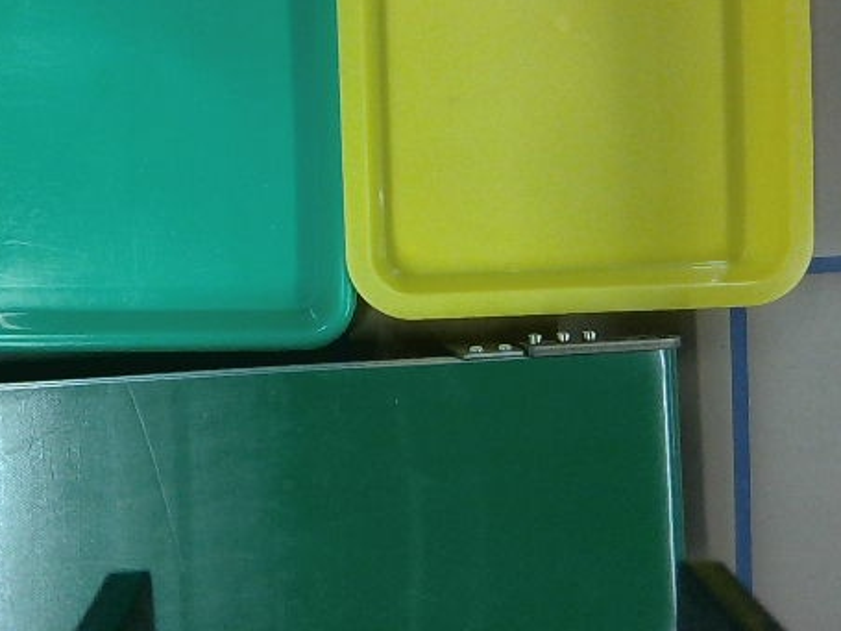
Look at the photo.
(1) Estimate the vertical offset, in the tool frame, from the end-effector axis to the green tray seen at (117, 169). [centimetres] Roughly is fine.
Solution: In the tool frame, the vertical correction needed to align with the green tray seen at (117, 169) is 9 centimetres up.
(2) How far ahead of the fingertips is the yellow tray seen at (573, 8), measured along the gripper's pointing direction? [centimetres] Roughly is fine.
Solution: 36 centimetres.
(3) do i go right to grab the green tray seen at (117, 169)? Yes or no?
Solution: no
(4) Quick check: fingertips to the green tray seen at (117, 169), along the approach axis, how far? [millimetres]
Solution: Roughly 343 millimetres.
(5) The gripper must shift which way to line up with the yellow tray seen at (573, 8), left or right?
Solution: Right, that's it.
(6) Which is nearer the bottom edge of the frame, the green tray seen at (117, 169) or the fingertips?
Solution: The fingertips are nearer the bottom of the frame than the green tray seen at (117, 169).
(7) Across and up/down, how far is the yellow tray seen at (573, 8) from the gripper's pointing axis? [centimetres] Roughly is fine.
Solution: It's 12 centimetres to the right and 18 centimetres up in the gripper's frame.
